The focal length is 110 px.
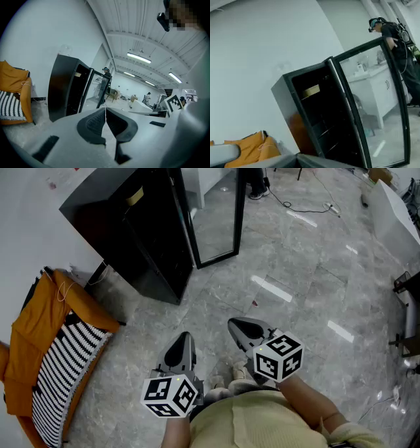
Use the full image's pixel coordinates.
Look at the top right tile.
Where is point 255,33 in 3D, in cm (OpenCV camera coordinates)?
(-81.7, -75.9, 136.3)

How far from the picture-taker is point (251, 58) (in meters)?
1.296

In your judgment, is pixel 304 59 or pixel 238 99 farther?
pixel 304 59

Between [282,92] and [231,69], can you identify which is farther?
[231,69]

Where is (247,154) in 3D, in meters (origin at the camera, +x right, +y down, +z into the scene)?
(-0.775, 0.809, 0.935)

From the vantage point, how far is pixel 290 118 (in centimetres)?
68.0

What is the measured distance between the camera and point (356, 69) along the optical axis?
2.346ft

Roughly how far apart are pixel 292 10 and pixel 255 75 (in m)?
1.238

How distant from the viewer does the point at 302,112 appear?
1.820 ft

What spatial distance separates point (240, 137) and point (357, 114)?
1.387m

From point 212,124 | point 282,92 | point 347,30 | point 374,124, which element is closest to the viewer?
point 282,92

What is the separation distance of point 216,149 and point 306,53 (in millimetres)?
1592

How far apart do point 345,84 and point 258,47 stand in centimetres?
126.7

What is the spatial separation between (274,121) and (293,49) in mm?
1033

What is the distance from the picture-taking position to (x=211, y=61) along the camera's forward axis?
1.080 m

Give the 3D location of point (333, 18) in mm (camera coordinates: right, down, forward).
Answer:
(419, -1351, 2166)

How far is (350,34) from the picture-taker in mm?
2236

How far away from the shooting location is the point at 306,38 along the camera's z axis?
163.0 centimetres

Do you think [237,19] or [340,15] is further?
[340,15]

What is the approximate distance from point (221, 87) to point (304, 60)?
1.190 metres

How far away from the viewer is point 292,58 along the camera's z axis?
149.8 centimetres

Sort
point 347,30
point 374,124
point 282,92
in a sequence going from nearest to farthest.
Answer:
point 282,92
point 374,124
point 347,30

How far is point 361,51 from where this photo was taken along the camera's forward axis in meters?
0.673
